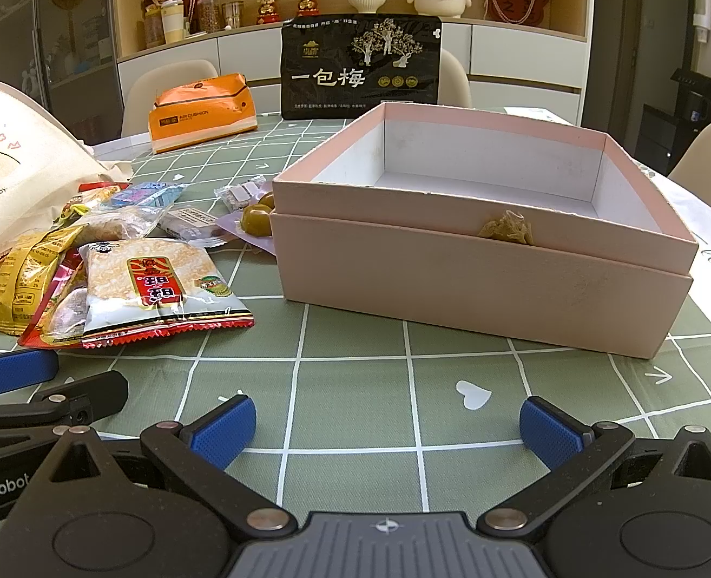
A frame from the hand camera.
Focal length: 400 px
Question: How far does the point at (289, 466) sit from the point at (601, 75) in mm? Just the number.
Answer: 3125

Question: I'd like the distance from the camera to the point at (50, 272). Measure in mm. Just the number.
Answer: 220

Question: The point at (102, 317) vs the point at (136, 152), which is nearer the lens?
Answer: point at (102, 317)

Question: Can you tell how far the point at (564, 166) is from the camera in mm? Just the number.
Answer: 295

